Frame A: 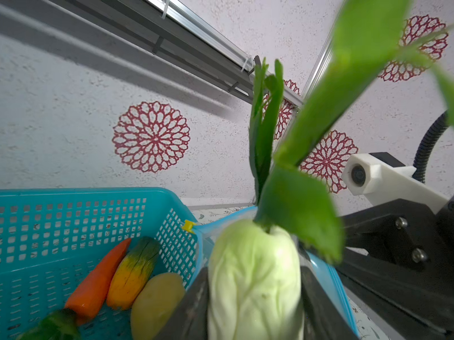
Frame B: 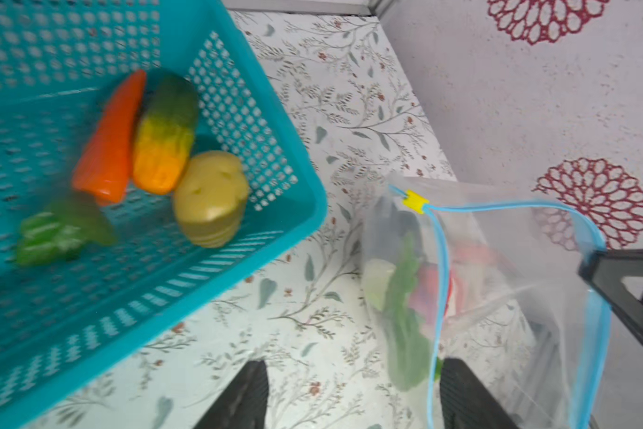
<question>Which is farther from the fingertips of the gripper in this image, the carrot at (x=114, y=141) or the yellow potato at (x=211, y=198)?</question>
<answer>The carrot</answer>
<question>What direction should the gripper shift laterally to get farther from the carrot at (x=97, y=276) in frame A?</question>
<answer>Right</answer>
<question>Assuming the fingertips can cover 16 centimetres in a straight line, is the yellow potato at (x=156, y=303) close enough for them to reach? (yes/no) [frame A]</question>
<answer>No</answer>
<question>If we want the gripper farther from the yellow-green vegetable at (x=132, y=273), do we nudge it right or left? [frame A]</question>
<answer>Right</answer>
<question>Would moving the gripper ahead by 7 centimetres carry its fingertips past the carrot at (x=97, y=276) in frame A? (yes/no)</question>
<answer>No</answer>
